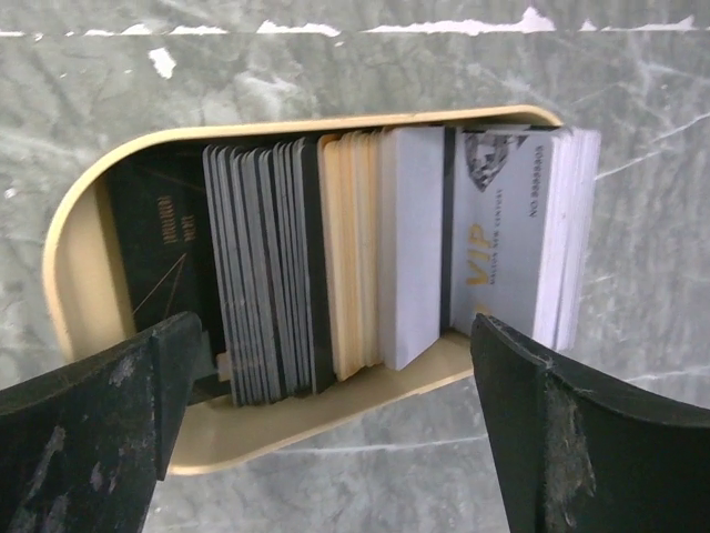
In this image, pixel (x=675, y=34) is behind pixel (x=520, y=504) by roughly 16.2 cm.
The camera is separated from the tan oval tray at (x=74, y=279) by 14.3 cm.
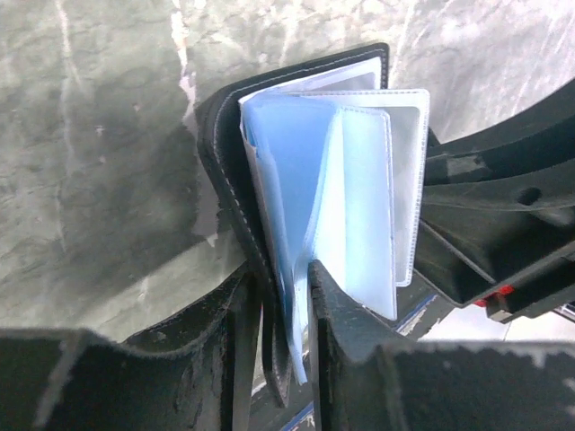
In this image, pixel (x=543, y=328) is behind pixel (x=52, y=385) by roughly 78.4 cm.
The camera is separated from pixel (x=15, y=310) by 12.2 cm.
